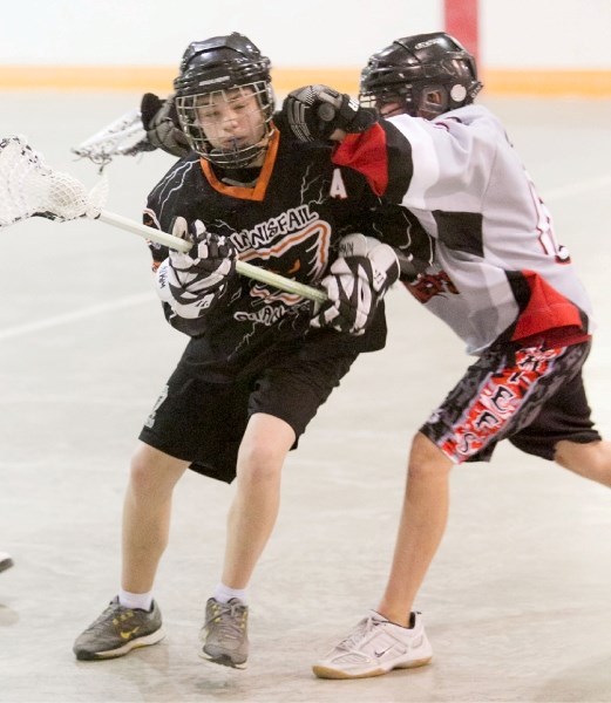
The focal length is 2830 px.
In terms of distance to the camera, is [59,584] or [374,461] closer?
[59,584]

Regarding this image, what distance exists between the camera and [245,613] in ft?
19.6

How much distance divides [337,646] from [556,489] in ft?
6.40

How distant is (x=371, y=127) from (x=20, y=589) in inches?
70.2

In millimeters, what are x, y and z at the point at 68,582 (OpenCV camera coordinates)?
(-575, 562, 6875)

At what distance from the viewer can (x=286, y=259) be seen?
6043mm

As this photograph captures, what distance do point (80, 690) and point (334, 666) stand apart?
54cm

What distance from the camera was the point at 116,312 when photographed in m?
11.8

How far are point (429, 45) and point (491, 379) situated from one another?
81 cm

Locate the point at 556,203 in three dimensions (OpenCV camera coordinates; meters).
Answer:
(1.34, -0.79, 15.09)

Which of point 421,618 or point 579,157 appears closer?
point 421,618

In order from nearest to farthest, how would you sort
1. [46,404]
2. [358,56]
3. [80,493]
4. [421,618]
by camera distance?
[421,618] → [80,493] → [46,404] → [358,56]

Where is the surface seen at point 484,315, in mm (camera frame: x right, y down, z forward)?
(386, -77, 6086)

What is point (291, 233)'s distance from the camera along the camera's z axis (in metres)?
6.00

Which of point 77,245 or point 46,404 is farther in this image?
point 77,245

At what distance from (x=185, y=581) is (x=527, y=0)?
15414 millimetres

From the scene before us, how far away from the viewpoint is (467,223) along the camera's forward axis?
19.4 feet

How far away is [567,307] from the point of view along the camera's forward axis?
6035 mm

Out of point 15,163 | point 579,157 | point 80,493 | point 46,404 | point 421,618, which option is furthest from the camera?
point 579,157

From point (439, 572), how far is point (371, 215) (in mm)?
1139

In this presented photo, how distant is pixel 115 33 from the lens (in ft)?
81.9

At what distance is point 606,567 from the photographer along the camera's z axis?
270 inches

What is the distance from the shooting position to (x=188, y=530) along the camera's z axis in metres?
7.52
